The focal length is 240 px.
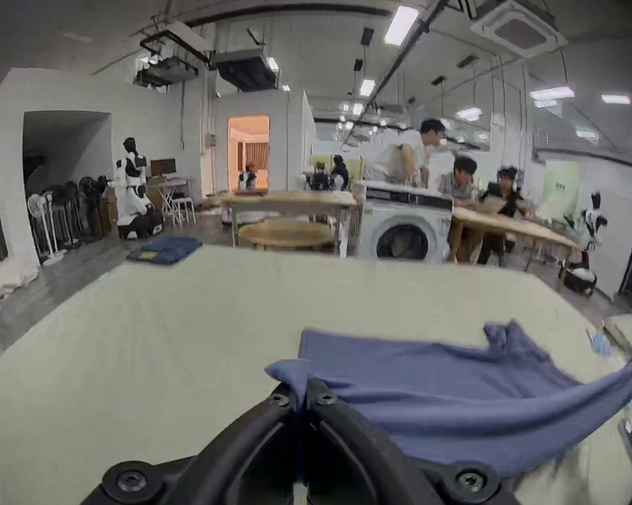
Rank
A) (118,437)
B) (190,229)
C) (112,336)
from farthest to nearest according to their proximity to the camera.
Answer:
(190,229) > (112,336) > (118,437)

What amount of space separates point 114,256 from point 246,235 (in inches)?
82.16

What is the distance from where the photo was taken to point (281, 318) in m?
0.542

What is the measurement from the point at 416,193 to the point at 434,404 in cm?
127.6

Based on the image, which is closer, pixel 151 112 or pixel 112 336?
pixel 112 336

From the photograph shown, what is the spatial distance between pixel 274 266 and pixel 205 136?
592.9cm

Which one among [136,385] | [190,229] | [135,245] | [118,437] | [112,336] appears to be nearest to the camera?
[118,437]

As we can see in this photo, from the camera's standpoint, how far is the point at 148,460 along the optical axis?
17.8cm

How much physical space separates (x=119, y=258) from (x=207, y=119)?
179.56 inches

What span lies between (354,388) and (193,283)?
564 millimetres

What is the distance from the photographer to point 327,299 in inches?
25.41

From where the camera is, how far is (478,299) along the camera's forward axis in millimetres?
692

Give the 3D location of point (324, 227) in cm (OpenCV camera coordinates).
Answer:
(7.5, -21.8, 203.8)

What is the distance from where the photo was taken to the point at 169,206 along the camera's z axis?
3875mm

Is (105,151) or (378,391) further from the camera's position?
(105,151)

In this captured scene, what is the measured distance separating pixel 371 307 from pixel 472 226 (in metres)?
1.239

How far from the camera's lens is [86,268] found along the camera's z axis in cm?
195.4

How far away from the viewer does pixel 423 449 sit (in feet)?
0.603

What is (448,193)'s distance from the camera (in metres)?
2.092

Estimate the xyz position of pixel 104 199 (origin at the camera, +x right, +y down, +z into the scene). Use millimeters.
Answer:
(-3829, -1121, 3183)

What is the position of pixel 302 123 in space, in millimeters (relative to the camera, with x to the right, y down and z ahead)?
(-297, -3409, 5713)

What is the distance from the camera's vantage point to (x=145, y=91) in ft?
11.715

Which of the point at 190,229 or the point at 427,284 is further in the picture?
the point at 190,229
